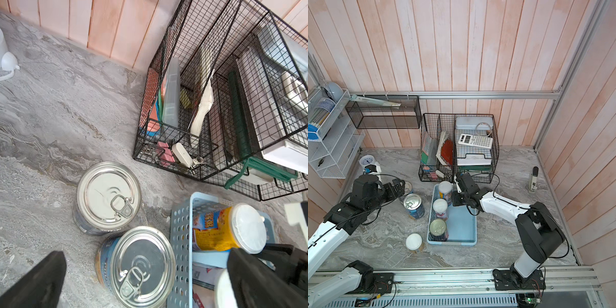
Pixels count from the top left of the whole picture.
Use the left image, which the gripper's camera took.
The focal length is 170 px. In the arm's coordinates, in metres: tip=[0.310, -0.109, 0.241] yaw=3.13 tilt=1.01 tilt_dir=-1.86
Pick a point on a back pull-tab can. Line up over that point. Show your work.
Back pull-tab can: pixel (108, 197)
Spot straight below the gripper: (91, 254)
Error right in the picture ≈ 0.000 m
Error up in the picture ≈ 0.062 m
Picture right, in the arm's axes = (cos(yaw), sin(yaw)) = (cos(3.13), sin(3.13)) = (-1.000, 0.012)
Picture up, in the arm's axes = (-sin(yaw), cos(yaw)) = (-0.012, -1.000)
Move = error right × picture right + error up × picture up = 0.000 × (-1.000, 0.012) + 0.062 × (-0.012, -1.000) = (-0.001, -0.062) m
New position = tip + move = (0.310, -0.109) + (-0.001, -0.062) = (0.309, -0.171) m
Length of the move = √((-0.001)² + (-0.062)²) = 0.062 m
Lined up before the move (within 0.02 m)? 0.062 ≥ 0.02, so no
